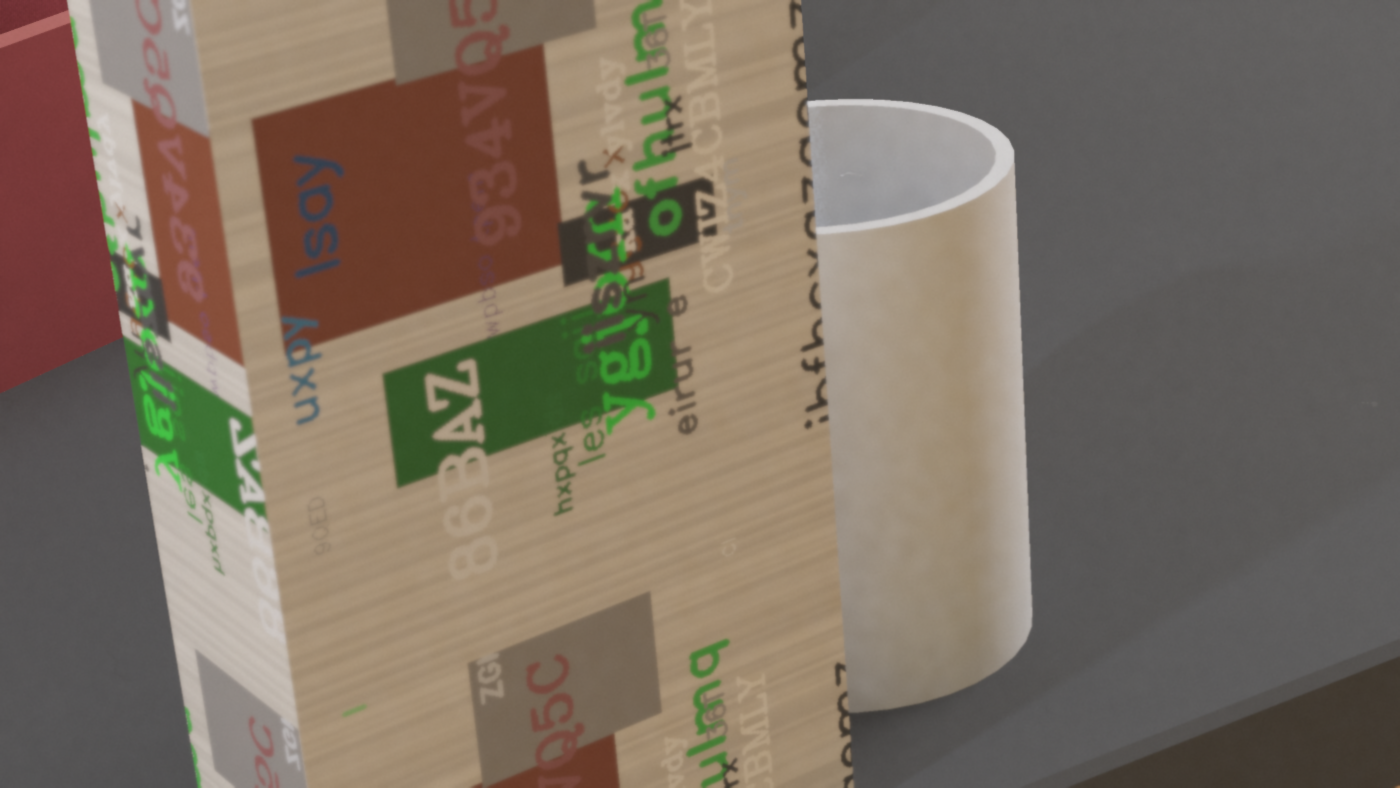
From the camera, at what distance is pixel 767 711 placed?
0.493 meters

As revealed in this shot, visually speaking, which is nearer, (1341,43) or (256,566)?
(256,566)

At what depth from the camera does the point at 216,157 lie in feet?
1.335

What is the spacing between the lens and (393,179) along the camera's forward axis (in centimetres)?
42.4

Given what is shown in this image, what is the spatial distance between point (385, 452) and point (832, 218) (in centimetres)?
15.4

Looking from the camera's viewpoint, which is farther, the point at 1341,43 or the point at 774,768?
the point at 1341,43

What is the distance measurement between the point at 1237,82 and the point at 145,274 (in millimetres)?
443

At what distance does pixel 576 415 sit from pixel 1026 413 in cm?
20.9

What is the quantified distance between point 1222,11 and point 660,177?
457 mm

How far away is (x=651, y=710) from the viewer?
479mm

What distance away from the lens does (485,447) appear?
1.463 ft

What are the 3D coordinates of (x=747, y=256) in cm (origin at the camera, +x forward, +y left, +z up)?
(46.3, -0.7, 2.0)

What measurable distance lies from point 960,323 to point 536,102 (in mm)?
111

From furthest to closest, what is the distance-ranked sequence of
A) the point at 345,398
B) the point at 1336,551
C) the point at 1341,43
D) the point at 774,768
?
the point at 1341,43 → the point at 1336,551 → the point at 774,768 → the point at 345,398

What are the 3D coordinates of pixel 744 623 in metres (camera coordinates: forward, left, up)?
(0.485, -0.007, -0.035)

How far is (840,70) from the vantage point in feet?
2.800

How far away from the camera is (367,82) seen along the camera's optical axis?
16.41 inches

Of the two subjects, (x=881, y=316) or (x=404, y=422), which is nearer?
(x=404, y=422)

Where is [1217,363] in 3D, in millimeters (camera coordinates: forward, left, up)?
(660, -108, 6)

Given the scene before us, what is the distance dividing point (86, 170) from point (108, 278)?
1.04 inches

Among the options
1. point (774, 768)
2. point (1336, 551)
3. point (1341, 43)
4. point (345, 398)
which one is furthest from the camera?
point (1341, 43)

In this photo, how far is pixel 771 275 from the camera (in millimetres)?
467

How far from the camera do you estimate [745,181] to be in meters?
0.459
